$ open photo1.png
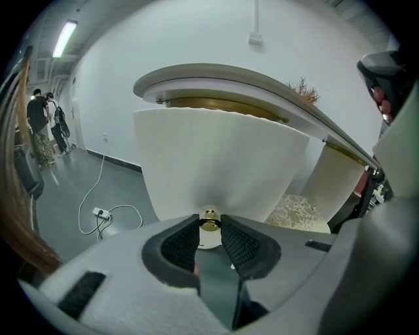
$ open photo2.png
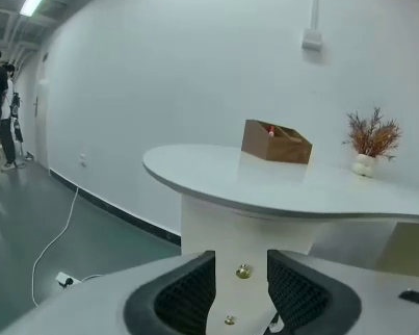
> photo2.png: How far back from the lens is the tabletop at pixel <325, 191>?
21.2cm
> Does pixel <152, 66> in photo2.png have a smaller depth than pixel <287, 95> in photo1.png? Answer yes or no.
No
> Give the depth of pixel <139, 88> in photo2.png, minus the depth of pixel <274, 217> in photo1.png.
70.6cm
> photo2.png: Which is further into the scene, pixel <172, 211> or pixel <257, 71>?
Pixel <172, 211>
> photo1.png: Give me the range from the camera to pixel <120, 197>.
73.3cm
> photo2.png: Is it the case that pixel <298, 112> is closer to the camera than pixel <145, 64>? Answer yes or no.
Yes
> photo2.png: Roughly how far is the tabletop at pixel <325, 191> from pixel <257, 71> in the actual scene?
70.8cm
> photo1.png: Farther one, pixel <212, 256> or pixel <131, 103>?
Pixel <131, 103>
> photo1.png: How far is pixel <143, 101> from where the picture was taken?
71.5cm
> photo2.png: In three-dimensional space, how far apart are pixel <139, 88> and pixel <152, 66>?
17.1cm
